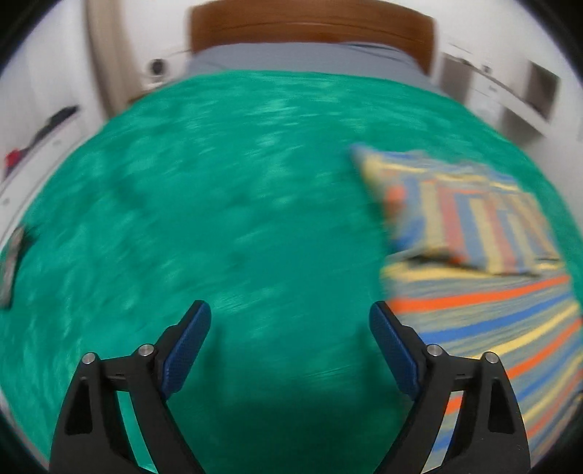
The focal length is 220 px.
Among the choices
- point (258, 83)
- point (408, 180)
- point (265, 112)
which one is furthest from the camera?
point (258, 83)

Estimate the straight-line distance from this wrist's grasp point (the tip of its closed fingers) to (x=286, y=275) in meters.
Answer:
0.033

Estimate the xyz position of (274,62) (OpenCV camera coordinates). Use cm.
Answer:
(-6.8, -86.3, 84.3)

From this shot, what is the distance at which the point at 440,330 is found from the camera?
4.88 inches

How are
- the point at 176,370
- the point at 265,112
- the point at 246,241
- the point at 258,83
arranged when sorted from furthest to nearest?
the point at 258,83
the point at 265,112
the point at 246,241
the point at 176,370

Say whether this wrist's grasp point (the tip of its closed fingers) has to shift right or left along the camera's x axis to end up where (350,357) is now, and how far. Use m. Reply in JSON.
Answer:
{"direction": "right", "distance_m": 0.039}

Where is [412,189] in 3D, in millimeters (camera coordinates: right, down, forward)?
(141, -57, 224)

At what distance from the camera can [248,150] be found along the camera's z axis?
272 millimetres

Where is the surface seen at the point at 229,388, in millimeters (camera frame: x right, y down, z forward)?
(-35, 90, 112)

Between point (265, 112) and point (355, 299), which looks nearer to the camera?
point (355, 299)

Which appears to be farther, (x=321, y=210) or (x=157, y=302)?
(x=321, y=210)

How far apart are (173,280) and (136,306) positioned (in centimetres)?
4.0

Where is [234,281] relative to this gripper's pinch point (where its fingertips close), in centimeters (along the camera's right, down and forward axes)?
(-3.9, -0.4, 3.0)

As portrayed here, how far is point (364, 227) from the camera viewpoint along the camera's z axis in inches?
7.45

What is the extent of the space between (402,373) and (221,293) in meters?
0.127

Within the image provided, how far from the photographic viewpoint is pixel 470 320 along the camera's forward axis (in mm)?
125

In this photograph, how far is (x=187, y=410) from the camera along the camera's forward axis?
0.100 meters

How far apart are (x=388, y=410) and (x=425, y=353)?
0.072m

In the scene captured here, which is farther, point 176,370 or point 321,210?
point 321,210

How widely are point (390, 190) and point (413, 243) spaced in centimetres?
6.9

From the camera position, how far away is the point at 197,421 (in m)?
0.096

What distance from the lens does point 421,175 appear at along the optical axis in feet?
0.800

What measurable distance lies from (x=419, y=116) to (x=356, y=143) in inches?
11.33

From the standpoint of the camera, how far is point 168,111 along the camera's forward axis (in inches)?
16.97

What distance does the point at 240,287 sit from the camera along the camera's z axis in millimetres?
157

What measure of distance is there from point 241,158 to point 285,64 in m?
0.924

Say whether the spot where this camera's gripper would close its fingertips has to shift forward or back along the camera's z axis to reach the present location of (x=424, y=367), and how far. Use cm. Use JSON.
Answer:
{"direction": "back", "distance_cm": 7.1}
